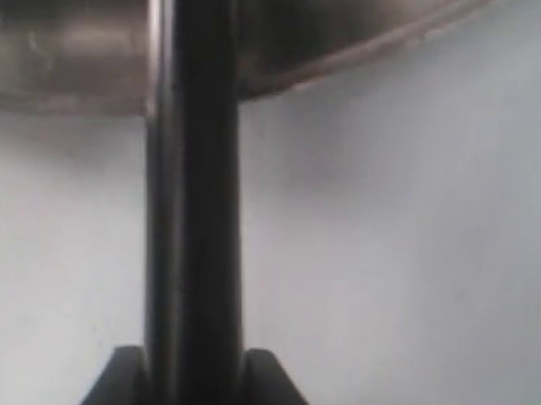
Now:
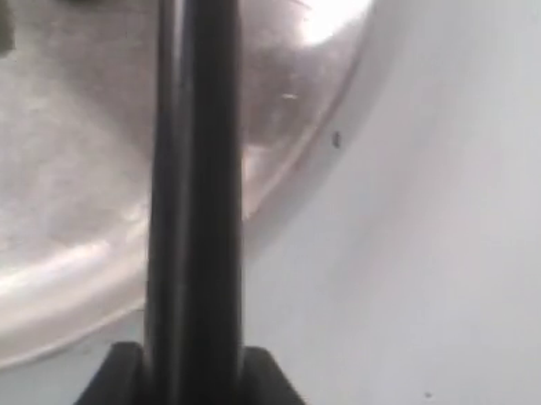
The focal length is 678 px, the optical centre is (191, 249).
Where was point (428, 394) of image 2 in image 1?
out of view
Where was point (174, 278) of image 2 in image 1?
moved
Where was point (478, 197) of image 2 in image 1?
out of view
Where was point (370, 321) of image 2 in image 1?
out of view
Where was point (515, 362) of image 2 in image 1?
out of view
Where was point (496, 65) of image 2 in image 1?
out of view
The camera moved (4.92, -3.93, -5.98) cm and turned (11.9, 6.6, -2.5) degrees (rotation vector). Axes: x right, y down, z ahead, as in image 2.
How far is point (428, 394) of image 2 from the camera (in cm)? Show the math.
In image 1: out of view, so can't triangulate
Depth ≈ 18.9 cm
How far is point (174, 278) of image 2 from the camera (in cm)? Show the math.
In image 1: it moved, so can't triangulate
Depth ≈ 10.0 cm
